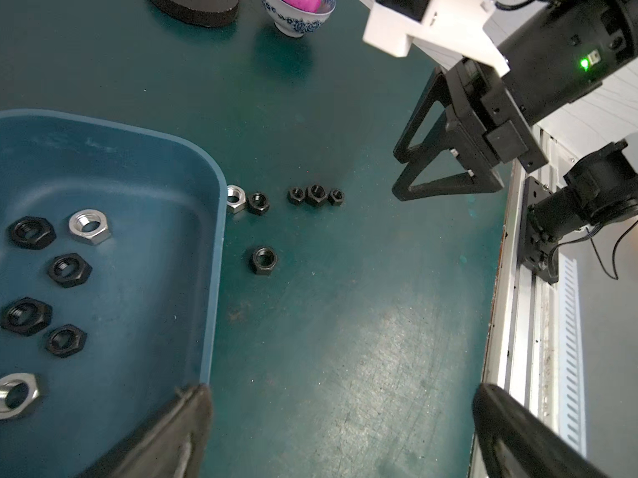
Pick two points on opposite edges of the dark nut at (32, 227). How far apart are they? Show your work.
Real span ≈ 2.4 cm
Endpoints: (32, 216), (32, 248)
Span in pixels = 248 - 216 = 32 px
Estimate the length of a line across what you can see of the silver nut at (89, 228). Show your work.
Real span ≈ 2.8 cm
Endpoints: (83, 209), (94, 244)
Span in pixels = sqrt((94 - 83)^2 + (244 - 209)^2) = 37 px
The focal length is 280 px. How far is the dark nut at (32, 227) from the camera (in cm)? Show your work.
Distance = focal length * real span / span in pixels = 280 * 2.4 / 32 = 21.0 cm
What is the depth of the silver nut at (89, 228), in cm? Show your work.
Distance = focal length * real span / span in pixels = 280 * 2.8 / 37 = 21.2 cm
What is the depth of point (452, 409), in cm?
28.2
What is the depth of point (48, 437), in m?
0.17
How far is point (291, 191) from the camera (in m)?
0.31
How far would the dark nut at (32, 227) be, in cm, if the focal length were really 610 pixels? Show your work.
Distance = focal length * real span / span in pixels = 610 * 2.4 / 32 = 45.8 cm
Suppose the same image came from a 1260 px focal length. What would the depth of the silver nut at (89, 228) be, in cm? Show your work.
Distance = focal length * real span / span in pixels = 1260 * 2.8 / 37 = 95.4 cm
